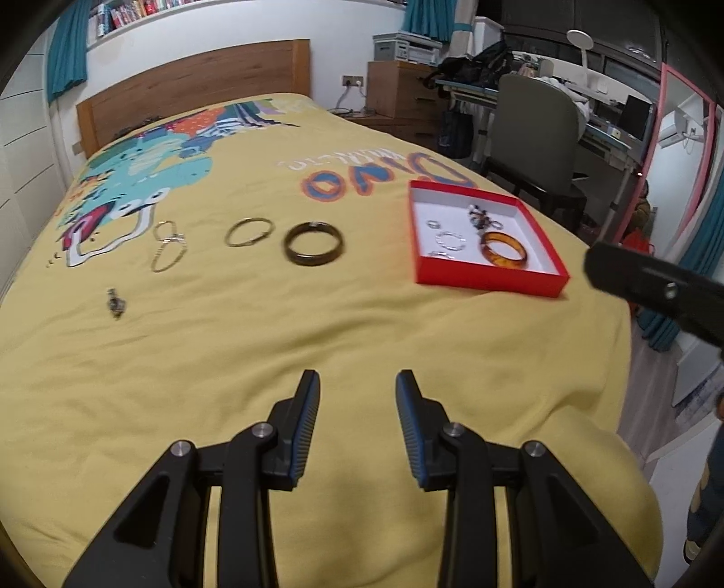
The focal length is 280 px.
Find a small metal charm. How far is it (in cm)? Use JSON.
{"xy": [446, 233], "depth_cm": 37.7}
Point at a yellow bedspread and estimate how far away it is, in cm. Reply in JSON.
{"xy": [215, 338], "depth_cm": 24.0}
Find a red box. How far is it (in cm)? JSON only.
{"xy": [443, 205], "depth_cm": 43.3}
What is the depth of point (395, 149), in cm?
63.4
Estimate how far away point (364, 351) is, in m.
0.240
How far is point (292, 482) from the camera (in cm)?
6.4
